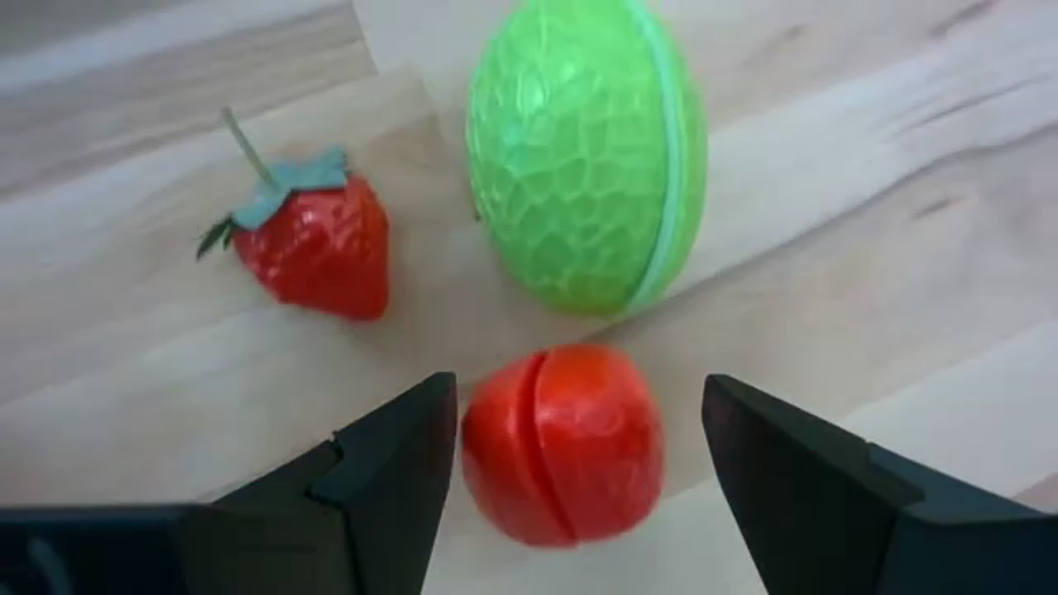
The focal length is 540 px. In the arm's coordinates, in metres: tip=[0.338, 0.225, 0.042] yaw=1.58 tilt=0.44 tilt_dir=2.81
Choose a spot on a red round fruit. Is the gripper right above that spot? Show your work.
Red round fruit: at (562, 445)
Spot straight below the gripper: (582, 396)
Error right in the picture: about -0.006 m
Error up in the picture: about -0.009 m
Picture right, in the arm's axes = (cos(yaw), sin(yaw)) = (cos(1.58), sin(1.58)) = (-0.009, 1.000)
Picture up, in the arm's axes = (-sin(yaw), cos(yaw)) = (-1.000, -0.009)
Move = error right * picture right + error up * picture up = -0.006 * (-0.009, 1.000) + (-0.009) * (-1.000, -0.009) = (0.009, -0.006) m
Target = tip + move = (0.338, 0.225) + (0.009, -0.006) = (0.347, 0.219) m
Length of the move = sqrt(0.009^2 + (-0.006)^2) = 0.011 m
Lined up (within 0.02 m)? 0.011 < 0.02, so yes
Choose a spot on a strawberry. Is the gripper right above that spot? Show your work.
Strawberry: at (311, 245)
Spot straight below the gripper: (582, 396)
Error right in the picture: about -0.055 m
Error up in the picture: about 0.030 m
Picture right, in the arm's axes = (cos(yaw), sin(yaw)) = (cos(1.58), sin(1.58)) = (-0.009, 1.000)
Picture up, in the arm's axes = (-sin(yaw), cos(yaw)) = (-1.000, -0.009)
Move = error right * picture right + error up * picture up = -0.055 * (-0.009, 1.000) + 0.030 * (-1.000, -0.009) = (-0.030, -0.055) m
Target = tip + move = (0.338, 0.225) + (-0.030, -0.055) = (0.308, 0.170) m
Length of the move = sqrt((-0.030)^2 + (-0.055)^2) = 0.063 m
Lined up (within 0.02 m)? 0.063 >= 0.02, so no
